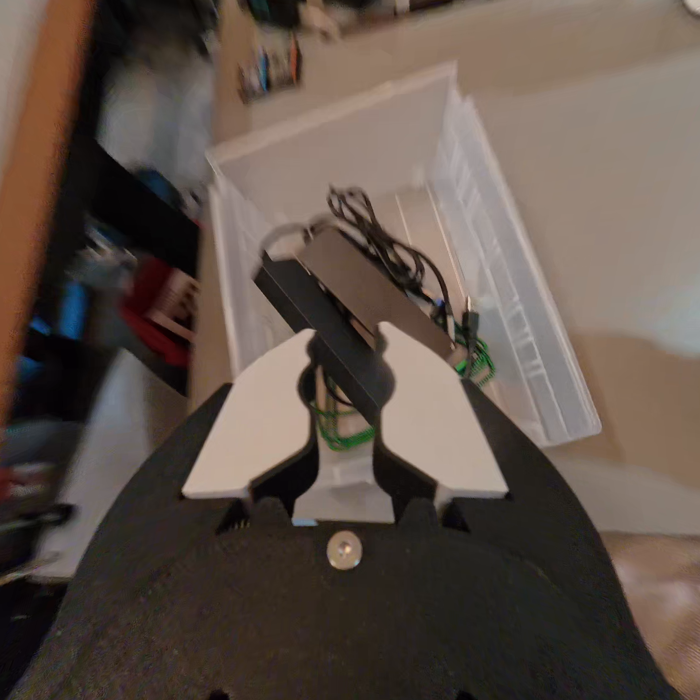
What distance is the surface at 573,238 from the camera at (inches)?

11.1 in

Identify the one closer to the camera: the surface at 238,493 or the surface at 76,259.

The surface at 238,493

Which one is closer to the lens, the surface at 179,381 or the surface at 78,72, in this image?

The surface at 78,72

